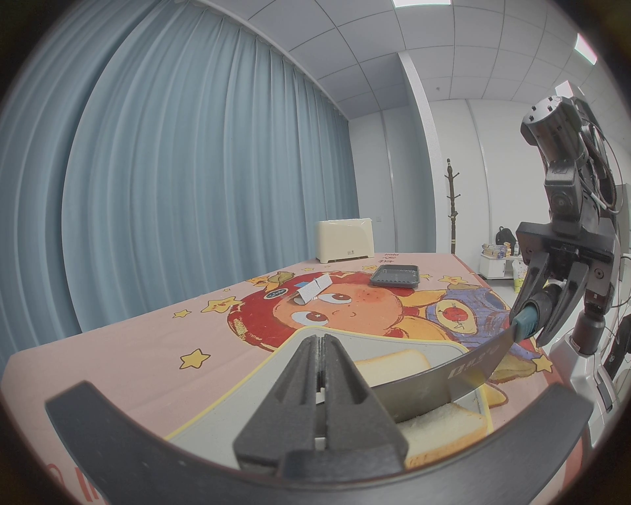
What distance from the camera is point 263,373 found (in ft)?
0.451

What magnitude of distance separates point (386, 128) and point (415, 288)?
3.159m

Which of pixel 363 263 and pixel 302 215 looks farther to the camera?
pixel 302 215

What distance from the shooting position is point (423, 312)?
0.722ft

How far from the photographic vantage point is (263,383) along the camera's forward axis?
125mm

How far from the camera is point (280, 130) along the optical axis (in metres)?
1.268

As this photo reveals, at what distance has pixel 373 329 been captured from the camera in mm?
201

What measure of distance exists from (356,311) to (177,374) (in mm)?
251

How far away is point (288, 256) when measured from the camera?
1.423 m

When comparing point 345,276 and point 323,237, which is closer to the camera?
point 345,276

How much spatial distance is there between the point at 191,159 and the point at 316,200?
1.251 m

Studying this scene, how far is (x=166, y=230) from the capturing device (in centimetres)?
64.7

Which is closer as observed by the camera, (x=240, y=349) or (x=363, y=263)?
(x=240, y=349)

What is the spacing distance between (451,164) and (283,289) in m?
2.880

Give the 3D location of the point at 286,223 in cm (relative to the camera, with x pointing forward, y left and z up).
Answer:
(138.9, 23.0, 23.4)

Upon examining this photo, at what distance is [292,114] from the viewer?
139.7 centimetres

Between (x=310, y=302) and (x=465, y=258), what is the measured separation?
9.073 ft

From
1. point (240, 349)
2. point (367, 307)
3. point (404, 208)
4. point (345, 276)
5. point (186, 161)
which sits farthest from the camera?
point (404, 208)

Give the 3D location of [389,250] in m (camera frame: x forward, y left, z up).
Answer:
(2.716, -1.246, 0.028)

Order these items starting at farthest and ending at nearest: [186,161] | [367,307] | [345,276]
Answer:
[186,161]
[345,276]
[367,307]

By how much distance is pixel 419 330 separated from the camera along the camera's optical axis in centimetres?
18.2

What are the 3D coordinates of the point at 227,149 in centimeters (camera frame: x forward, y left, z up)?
(88.6, 53.5, 63.1)

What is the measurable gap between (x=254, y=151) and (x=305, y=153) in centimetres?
67.2
